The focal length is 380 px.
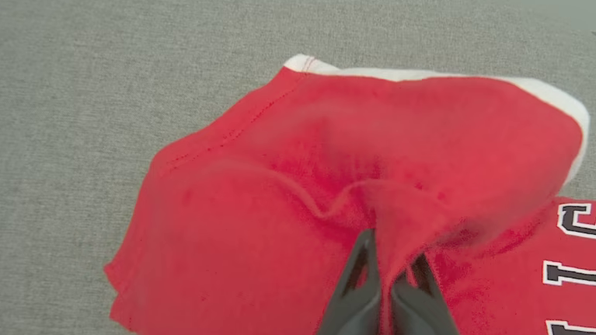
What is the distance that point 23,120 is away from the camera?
255 mm

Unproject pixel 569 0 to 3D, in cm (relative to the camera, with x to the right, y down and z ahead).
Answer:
(45.3, -28.5, 59.5)

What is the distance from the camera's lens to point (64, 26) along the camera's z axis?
28.9 centimetres

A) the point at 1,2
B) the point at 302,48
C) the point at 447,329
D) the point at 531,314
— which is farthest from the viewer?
the point at 1,2

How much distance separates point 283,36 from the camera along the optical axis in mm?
280

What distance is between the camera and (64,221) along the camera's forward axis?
227 millimetres

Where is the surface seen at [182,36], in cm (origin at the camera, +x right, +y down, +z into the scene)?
(-7.5, -8.6, 28.2)

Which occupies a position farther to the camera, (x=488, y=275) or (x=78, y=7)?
(x=78, y=7)

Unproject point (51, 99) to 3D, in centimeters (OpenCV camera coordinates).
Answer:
(-14.5, -4.0, 26.1)

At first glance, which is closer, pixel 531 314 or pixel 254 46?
pixel 531 314

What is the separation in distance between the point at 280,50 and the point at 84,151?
0.437ft

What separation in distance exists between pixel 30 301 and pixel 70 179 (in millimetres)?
67

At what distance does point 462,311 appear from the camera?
17.2 cm

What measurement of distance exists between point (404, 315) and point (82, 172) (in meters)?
0.219

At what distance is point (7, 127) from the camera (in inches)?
9.96

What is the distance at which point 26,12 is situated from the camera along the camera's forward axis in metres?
0.297

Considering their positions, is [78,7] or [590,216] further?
[78,7]

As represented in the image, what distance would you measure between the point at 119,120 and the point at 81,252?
0.080m

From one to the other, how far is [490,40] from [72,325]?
327 millimetres

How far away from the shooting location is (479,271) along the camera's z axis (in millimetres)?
180

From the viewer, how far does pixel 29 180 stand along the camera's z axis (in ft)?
0.780

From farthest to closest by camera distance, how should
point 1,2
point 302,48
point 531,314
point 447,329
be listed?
point 1,2 → point 302,48 → point 531,314 → point 447,329

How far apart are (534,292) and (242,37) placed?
9.53 inches
